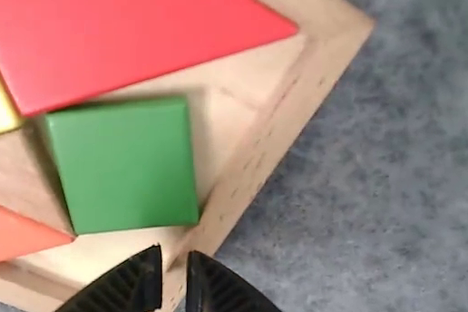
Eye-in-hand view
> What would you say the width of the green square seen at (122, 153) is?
36 mm
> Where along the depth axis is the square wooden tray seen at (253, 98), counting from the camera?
106 mm
